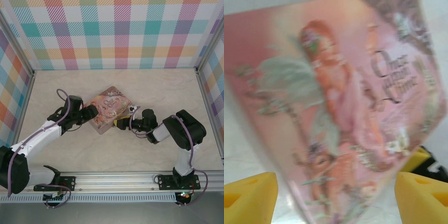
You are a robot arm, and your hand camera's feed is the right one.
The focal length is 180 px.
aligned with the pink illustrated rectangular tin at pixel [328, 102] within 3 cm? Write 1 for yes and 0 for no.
1
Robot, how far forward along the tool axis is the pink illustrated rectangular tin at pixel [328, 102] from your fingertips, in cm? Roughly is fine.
6 cm.
